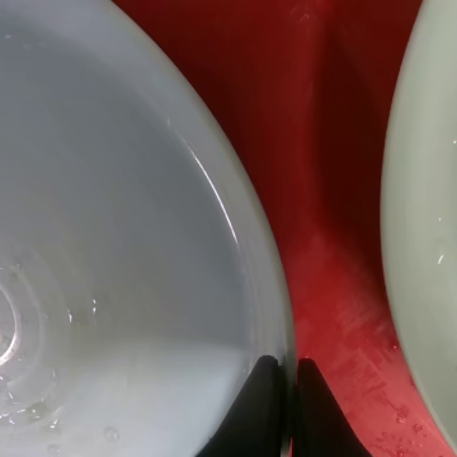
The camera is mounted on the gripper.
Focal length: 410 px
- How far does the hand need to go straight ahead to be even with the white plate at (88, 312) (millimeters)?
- The white plate at (88, 312) is 17 mm ahead.
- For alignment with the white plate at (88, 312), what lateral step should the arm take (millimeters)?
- For the white plate at (88, 312): 52 mm left.
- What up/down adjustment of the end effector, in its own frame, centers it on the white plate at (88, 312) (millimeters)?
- 5 mm up in the tool frame.
